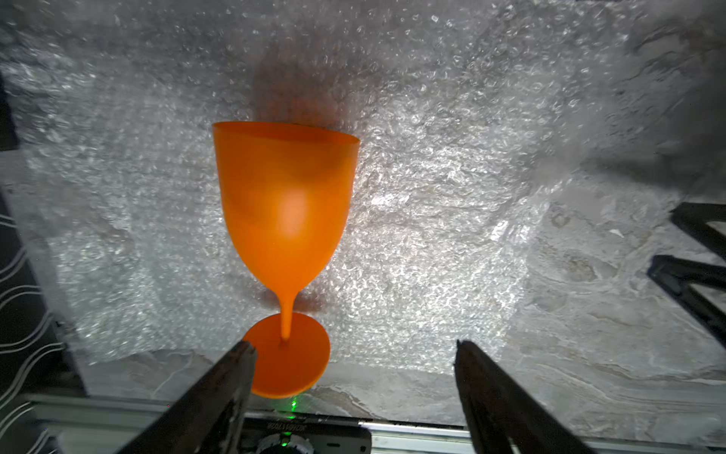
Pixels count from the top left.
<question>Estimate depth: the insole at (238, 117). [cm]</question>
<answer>Not in this picture</answer>
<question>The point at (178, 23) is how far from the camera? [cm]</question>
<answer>About 17.2 centimetres</answer>
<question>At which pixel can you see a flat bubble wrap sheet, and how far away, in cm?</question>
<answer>(432, 177), 20.1 centimetres</answer>
